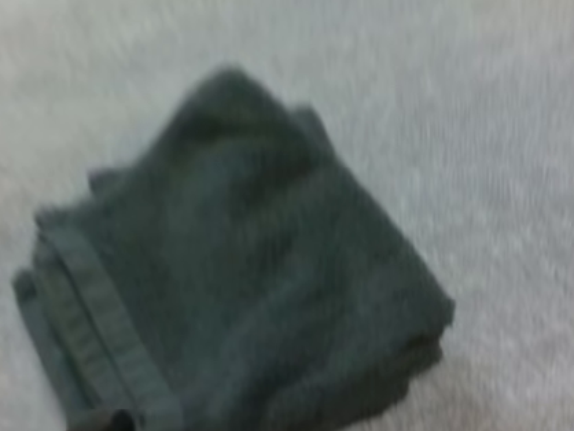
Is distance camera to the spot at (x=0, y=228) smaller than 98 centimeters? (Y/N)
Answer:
Y.
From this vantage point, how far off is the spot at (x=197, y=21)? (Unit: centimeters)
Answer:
It's about 48.3 centimeters away.
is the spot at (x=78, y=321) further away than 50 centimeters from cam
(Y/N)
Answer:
N.
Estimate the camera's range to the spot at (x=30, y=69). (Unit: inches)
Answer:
The spot at (x=30, y=69) sits about 19.2 inches away.
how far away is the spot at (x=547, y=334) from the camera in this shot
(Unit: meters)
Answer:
0.368 meters from the camera.
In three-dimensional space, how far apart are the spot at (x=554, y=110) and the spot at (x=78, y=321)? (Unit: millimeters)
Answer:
Somewhere around 250 millimeters.
